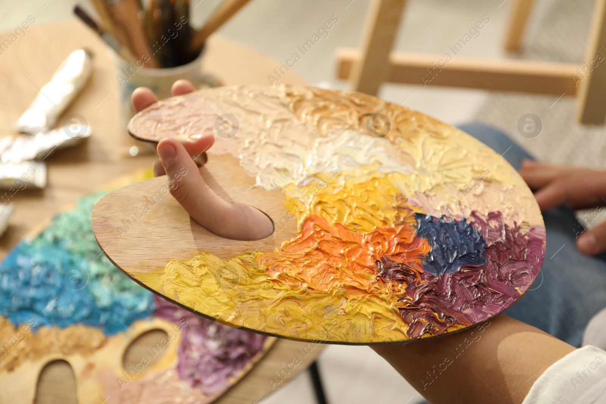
Input: the metal paint tube at (x=57, y=93), width
Output: About 28 millimetres.
Input: Which sits further from the lens, the oval wooden palette at (x=332, y=219) or the metal paint tube at (x=57, y=93)?
Output: I'd go with the metal paint tube.
Input: how long the oval wooden palette at (x=332, y=219) is?
Output: I'd put the oval wooden palette at (x=332, y=219) at 269 millimetres.
